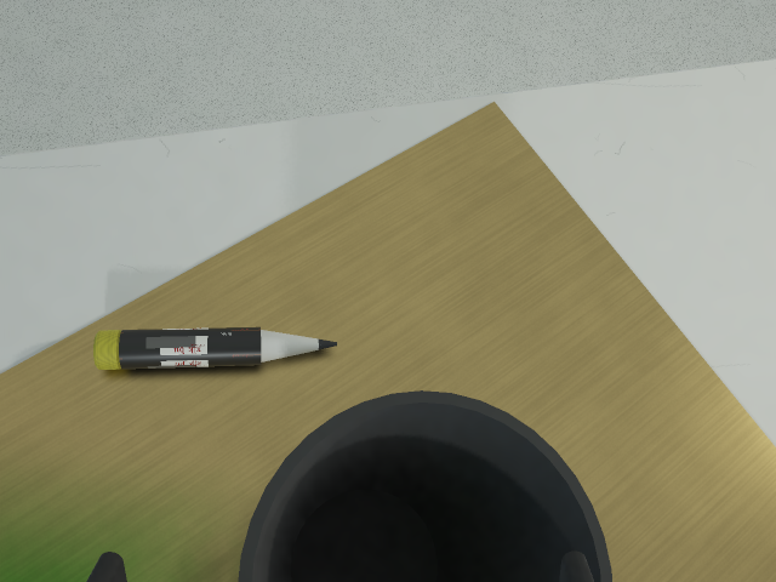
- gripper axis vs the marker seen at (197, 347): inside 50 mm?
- no
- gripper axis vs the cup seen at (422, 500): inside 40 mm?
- no
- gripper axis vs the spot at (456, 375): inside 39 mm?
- no
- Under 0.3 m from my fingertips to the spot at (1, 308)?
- yes
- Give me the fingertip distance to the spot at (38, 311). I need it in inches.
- 7.8 in
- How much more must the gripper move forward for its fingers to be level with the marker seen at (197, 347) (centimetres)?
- 13.4 cm
